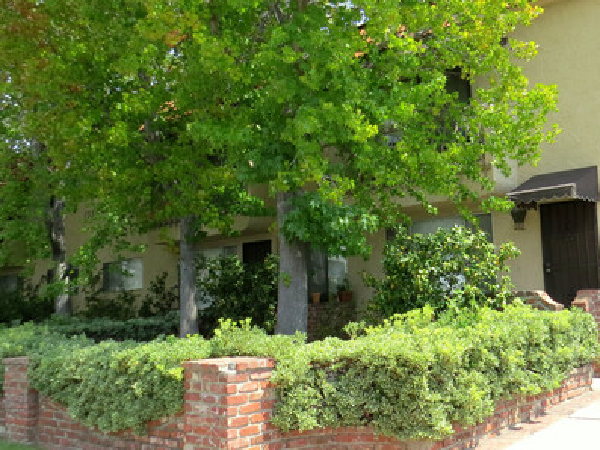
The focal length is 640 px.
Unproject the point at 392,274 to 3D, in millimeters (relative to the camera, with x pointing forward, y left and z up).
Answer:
(10076, -1457, -775)

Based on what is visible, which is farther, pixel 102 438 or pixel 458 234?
pixel 458 234

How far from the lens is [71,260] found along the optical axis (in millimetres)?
13664

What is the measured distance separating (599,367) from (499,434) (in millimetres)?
3919

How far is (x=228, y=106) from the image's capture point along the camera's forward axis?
9.19 m

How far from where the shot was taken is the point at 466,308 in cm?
823

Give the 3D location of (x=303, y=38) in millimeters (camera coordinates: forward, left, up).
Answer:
(7957, -41, 2315)

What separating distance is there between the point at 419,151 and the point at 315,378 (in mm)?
4092

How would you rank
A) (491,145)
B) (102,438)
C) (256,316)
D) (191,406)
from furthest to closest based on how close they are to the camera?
(256,316), (491,145), (102,438), (191,406)

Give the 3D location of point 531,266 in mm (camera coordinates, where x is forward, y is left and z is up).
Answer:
(11431, -4231, -768)

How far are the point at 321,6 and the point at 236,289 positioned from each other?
7055 mm

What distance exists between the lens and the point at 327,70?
807 cm

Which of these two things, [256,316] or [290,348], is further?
[256,316]

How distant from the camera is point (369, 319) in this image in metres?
10.9

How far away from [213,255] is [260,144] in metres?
9.37

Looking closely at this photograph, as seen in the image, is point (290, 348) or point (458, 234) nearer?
point (290, 348)

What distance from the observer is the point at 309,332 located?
13161 mm

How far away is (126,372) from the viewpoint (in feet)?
20.6

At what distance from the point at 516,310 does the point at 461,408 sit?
211 centimetres

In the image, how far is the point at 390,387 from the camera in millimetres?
5440

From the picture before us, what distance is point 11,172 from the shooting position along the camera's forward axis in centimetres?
1331

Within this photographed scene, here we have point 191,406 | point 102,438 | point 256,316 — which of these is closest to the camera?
point 191,406

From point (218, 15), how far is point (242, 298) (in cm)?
657
